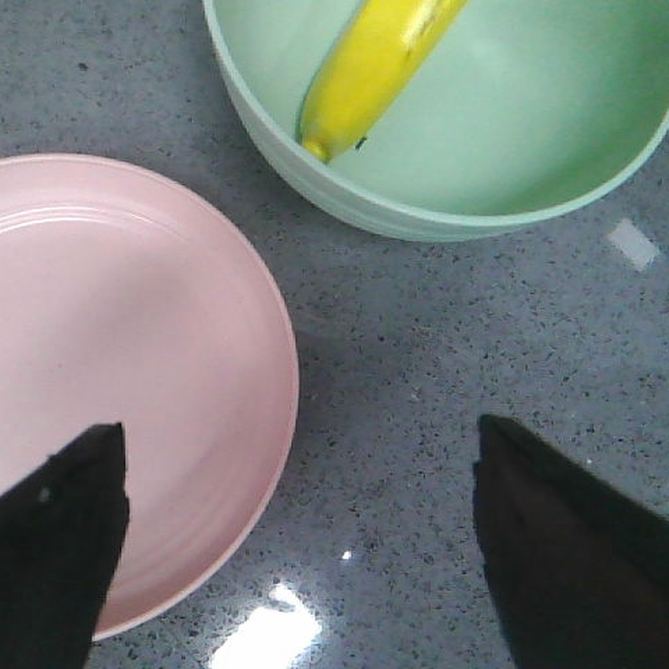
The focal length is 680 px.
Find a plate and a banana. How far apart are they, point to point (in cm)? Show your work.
Plate: at (43, 296), depth ≈ 30.1 cm
Banana: at (390, 35), depth ≈ 29.9 cm
Offset in the image plane ≈ 18.9 cm
Depth offset = 30.1 − 29.9 = 0.2 cm
Distance = √(offset in the image plane² + depth offset²) = √(18.9² + 0.2²) = 18.9 cm
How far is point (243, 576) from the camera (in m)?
0.290
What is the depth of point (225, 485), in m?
0.290
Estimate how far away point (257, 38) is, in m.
0.301
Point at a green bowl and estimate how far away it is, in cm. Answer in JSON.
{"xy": [540, 103], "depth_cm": 33.5}
